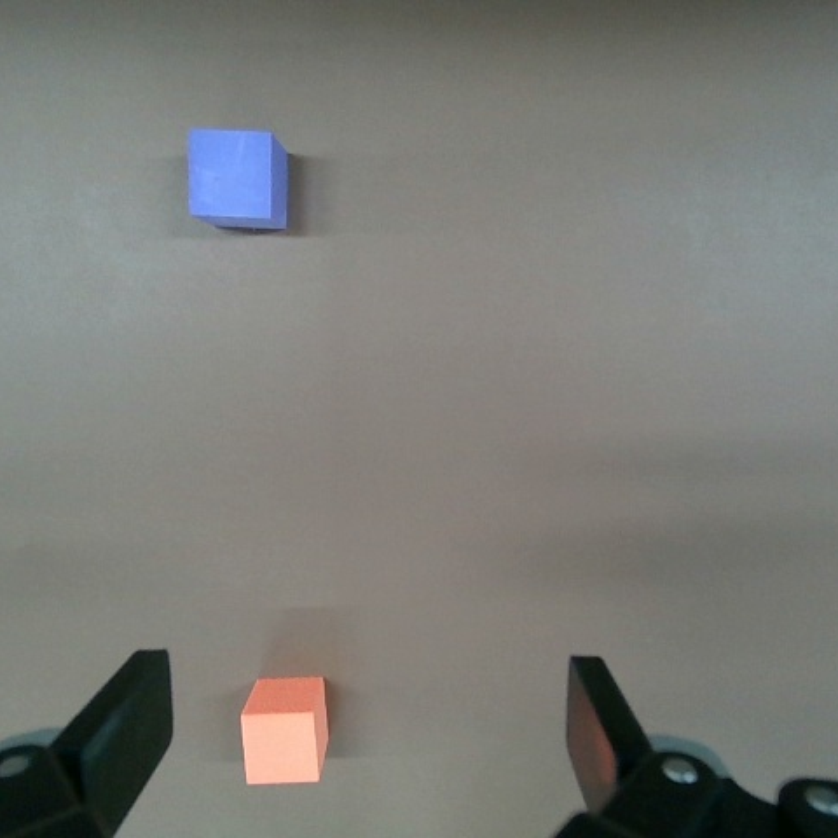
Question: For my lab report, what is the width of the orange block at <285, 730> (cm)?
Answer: 7.5 cm

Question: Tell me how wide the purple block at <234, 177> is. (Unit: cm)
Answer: 7.3 cm

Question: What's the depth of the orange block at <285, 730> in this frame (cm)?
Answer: 55.0 cm

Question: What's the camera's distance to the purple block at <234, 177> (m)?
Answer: 0.480 m

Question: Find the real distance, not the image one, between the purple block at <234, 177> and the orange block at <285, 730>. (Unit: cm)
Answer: 43.3 cm

